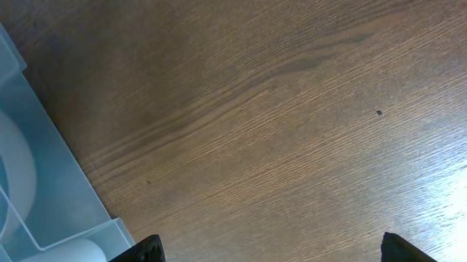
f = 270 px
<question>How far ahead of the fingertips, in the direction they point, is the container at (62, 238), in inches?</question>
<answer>7.5</answer>
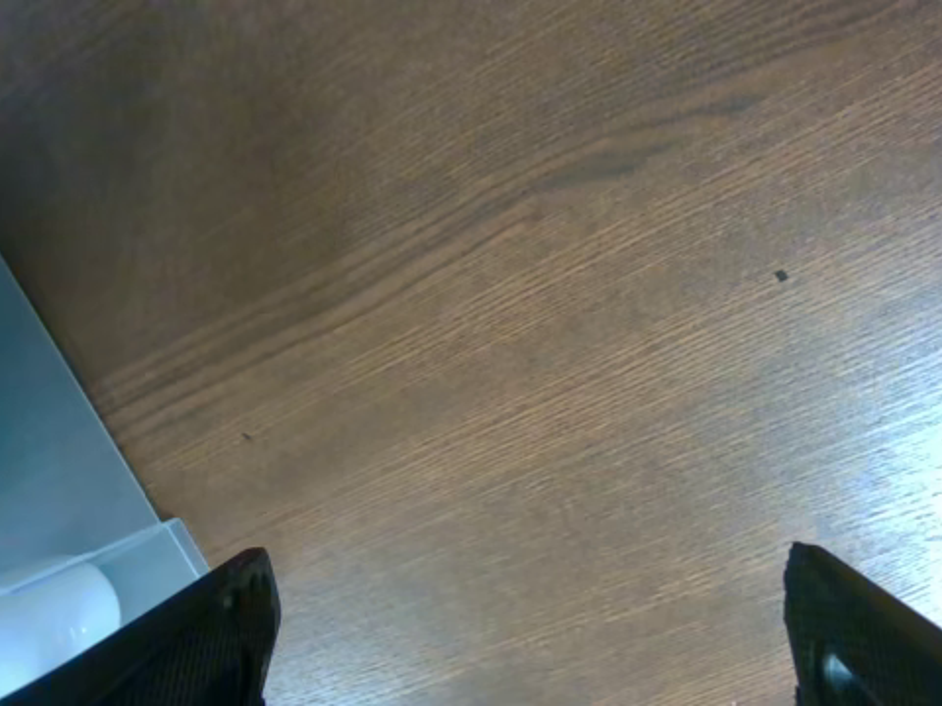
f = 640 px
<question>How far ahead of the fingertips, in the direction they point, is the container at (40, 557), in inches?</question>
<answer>7.5</answer>
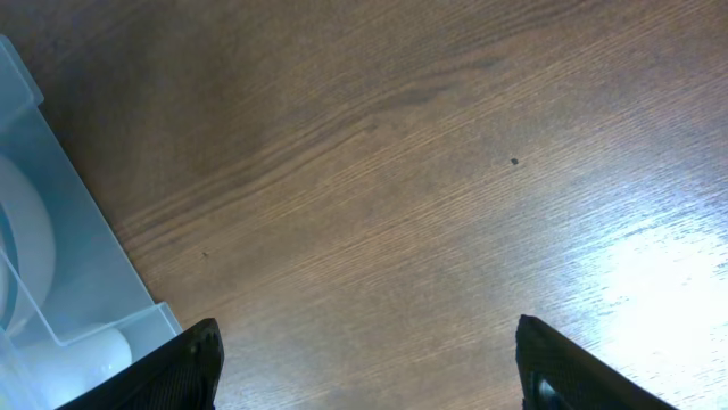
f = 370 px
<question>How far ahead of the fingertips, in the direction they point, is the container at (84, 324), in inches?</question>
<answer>7.5</answer>
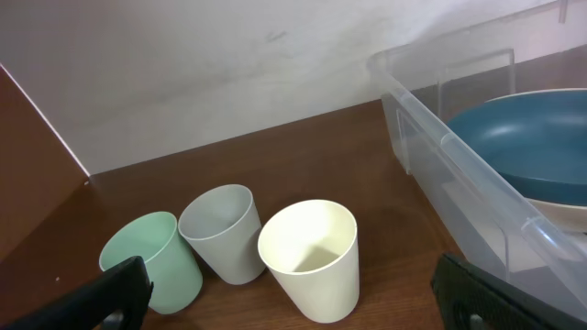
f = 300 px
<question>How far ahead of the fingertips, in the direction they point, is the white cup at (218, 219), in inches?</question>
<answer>7.7</answer>
